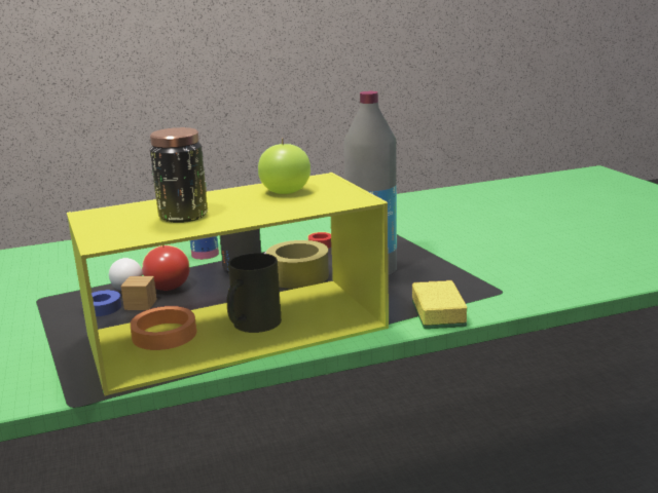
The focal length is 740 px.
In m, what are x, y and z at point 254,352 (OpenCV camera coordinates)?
(-0.104, 0.149, 1.026)

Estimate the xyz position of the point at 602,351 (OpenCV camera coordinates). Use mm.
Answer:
(998, 384, 2708)

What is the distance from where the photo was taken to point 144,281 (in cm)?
118.6

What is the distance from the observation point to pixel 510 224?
1.510m

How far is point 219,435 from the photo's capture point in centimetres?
229.3

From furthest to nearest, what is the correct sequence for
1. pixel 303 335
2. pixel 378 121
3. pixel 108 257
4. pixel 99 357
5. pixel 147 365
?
pixel 108 257
pixel 378 121
pixel 303 335
pixel 147 365
pixel 99 357

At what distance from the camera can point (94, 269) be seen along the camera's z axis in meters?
1.362

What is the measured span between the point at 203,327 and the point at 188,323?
4.3 cm

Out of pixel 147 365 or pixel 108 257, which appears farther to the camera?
pixel 108 257

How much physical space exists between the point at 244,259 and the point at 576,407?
1641 mm

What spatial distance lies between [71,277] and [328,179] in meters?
0.525

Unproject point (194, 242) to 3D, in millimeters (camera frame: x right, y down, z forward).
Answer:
(-253, -7, 1381)

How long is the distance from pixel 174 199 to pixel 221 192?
0.155 m

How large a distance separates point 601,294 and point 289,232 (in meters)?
0.624

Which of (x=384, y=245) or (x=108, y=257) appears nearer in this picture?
(x=384, y=245)

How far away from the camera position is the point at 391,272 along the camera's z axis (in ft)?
4.225

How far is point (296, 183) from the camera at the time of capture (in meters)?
1.057

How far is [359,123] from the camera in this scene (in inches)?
47.50

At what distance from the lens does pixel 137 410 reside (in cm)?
95.2

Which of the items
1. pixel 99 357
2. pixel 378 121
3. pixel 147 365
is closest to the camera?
pixel 99 357

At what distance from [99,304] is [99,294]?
0.140 feet

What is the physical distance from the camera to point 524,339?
9.242ft
